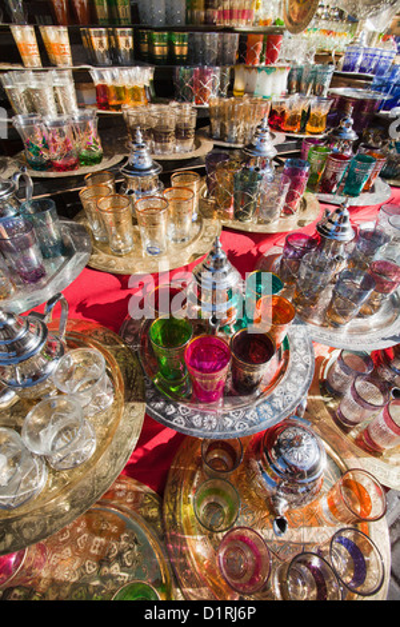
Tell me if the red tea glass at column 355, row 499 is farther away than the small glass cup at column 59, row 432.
Yes
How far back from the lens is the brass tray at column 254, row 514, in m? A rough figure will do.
0.51
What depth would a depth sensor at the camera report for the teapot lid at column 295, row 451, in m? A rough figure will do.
0.50
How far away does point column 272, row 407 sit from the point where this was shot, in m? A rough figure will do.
0.48
